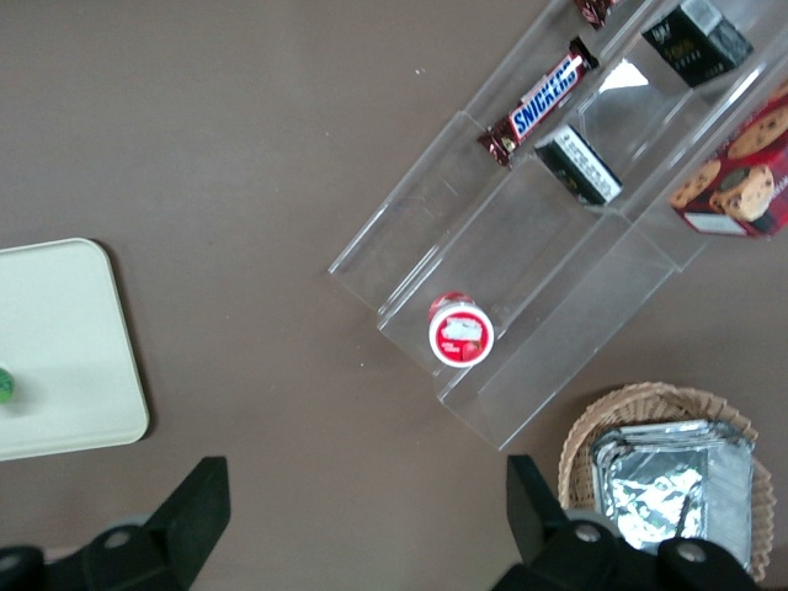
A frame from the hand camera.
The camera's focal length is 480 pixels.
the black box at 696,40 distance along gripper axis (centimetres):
26
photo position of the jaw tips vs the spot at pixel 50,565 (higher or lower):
higher
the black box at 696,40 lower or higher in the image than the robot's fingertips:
higher
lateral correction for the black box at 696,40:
right
